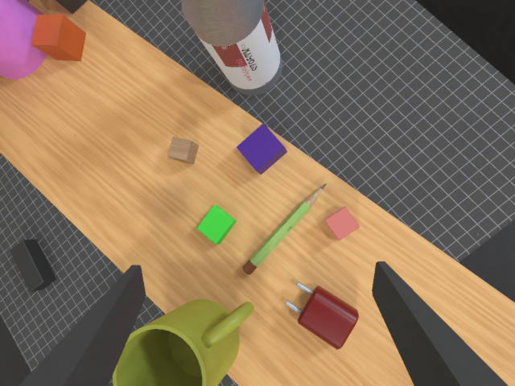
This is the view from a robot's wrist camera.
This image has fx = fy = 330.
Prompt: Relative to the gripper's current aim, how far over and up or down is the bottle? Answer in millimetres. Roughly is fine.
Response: The sideways and vertical offset from the gripper's axis to the bottle is 13 mm to the left and 93 mm up.

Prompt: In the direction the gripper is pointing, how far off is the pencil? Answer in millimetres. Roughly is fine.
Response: Along where the gripper points, the separation between its tips and the pencil is 150 mm.

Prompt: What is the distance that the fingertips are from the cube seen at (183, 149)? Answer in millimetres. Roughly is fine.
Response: The cube seen at (183, 149) sits 208 mm from the gripper's fingertips.

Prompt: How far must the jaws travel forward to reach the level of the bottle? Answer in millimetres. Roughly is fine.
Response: Counting only the direction the gripper points, the bottle is ahead of the jaw tips by 146 mm.

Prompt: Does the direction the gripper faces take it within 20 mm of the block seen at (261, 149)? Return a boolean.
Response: true

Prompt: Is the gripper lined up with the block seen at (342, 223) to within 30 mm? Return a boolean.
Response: false

